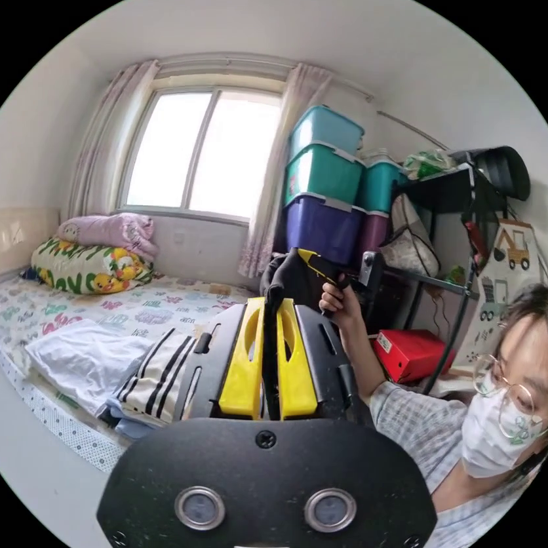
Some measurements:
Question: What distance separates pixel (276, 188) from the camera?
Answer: 1416 millimetres, roughly.

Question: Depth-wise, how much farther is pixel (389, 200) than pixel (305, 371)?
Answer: Around 923 millimetres, I think.

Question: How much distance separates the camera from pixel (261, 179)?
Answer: 1429 millimetres, roughly.

